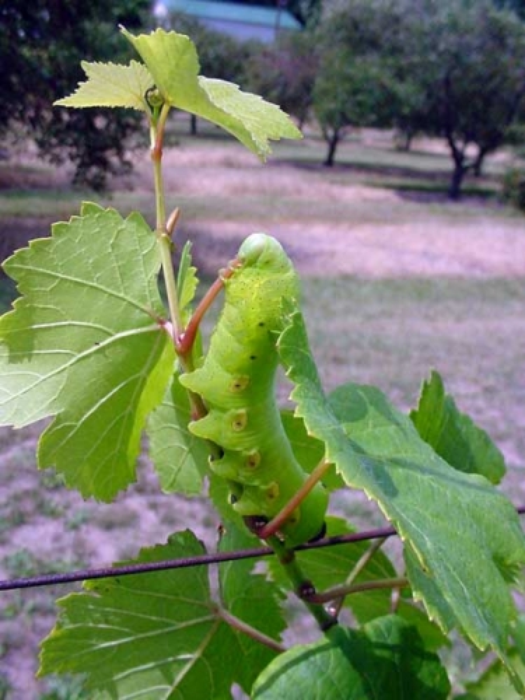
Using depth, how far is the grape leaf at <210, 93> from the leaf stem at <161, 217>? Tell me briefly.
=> Around 3.3 centimetres, point to point.
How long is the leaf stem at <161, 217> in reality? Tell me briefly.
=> About 5.5 centimetres, I think.
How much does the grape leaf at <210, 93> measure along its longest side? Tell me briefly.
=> Estimated 4.8 centimetres.
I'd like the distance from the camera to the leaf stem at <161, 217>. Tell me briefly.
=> Roughly 32.6 centimetres.
